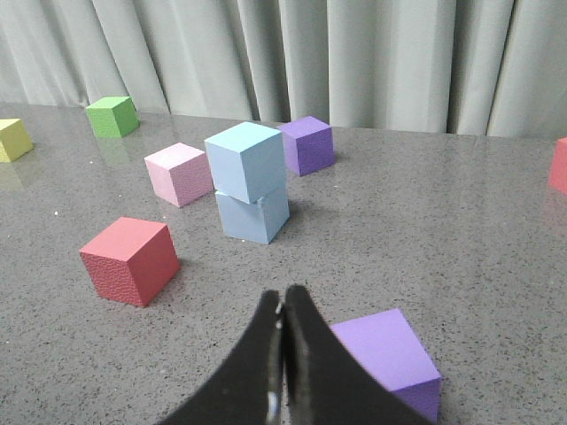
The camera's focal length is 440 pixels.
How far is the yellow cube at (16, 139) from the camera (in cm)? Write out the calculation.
True size: about 7.3 cm
Edge pixels: (16, 119), (16, 158)
Size in pixels = 158 - 119 = 39 px
Distance = focal length * true size / size in pixels = 440 * 7.3 / 39 = 82.4 cm
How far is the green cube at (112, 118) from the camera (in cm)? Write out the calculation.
True size: about 8.2 cm
Edge pixels: (106, 97), (119, 137)
Size in pixels = sqrt((119 - 106)^2 + (137 - 97)^2) = 42 px
Distance = focal length * true size / size in pixels = 440 * 8.2 / 42 = 85.9 cm
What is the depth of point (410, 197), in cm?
54.9
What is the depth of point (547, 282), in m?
0.40
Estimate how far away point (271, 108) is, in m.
0.83
